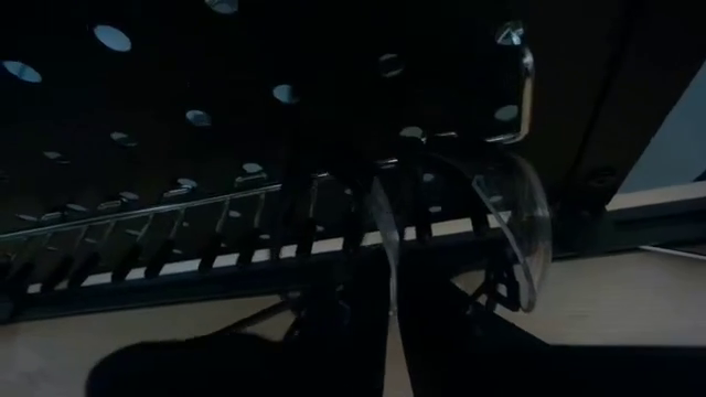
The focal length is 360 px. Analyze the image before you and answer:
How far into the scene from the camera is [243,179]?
14.6 centimetres

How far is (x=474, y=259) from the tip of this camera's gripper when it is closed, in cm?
11.5

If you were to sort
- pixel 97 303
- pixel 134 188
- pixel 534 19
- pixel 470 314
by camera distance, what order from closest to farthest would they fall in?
pixel 470 314
pixel 534 19
pixel 134 188
pixel 97 303

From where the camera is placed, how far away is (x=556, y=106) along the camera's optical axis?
4.47 inches

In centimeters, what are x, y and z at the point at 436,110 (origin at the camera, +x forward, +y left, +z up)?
(11.4, -2.5, 2.8)

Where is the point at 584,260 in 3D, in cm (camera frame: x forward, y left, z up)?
(20.2, -12.9, -3.4)

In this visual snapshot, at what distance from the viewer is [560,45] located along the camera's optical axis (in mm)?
94

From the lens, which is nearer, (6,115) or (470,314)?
(470,314)

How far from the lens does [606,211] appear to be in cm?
18.8

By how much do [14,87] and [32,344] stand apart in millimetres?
322

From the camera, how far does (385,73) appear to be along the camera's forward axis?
101mm

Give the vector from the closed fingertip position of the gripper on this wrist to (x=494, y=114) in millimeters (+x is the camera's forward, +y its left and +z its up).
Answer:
(6, -34, 46)

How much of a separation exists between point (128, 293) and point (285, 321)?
13.9 centimetres

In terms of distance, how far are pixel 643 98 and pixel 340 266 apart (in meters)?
0.164

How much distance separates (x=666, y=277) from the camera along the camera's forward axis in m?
0.186

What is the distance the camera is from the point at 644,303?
184 millimetres

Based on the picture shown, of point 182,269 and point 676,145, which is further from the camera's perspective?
point 182,269

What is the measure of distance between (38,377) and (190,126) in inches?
12.65

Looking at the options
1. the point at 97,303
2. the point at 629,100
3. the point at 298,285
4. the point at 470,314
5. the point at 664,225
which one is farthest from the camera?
the point at 97,303

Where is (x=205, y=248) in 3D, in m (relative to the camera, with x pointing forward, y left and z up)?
(0.214, 0.090, -0.029)

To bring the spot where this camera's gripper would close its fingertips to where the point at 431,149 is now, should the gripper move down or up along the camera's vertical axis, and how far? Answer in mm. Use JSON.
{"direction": "up", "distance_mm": 36}

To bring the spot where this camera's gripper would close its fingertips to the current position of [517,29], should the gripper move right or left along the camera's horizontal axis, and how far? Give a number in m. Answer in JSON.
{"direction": "right", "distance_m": 0.030}

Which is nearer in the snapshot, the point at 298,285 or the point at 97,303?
the point at 298,285

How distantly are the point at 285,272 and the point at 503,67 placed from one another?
0.621 ft

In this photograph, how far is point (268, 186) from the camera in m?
0.144

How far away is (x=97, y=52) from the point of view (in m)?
0.093

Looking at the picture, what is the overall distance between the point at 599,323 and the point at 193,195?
212 millimetres
